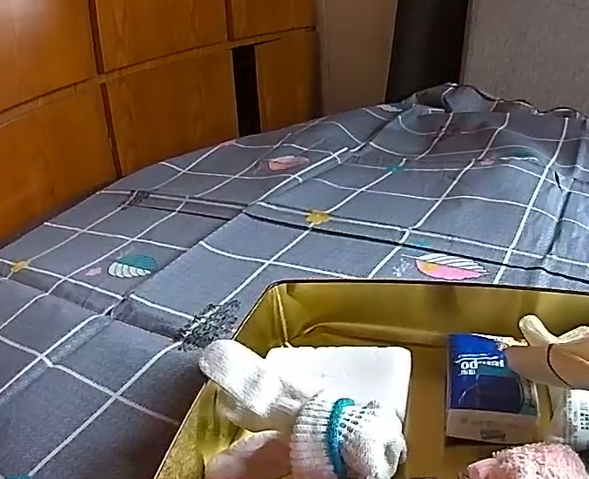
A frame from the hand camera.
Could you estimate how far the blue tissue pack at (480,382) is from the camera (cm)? 28.1
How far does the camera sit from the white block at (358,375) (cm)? 31.6
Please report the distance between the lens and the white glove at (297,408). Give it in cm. 26.9
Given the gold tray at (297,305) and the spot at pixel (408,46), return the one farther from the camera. spot at pixel (408,46)
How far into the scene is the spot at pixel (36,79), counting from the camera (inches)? 31.5
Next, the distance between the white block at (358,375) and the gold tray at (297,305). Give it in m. 0.092
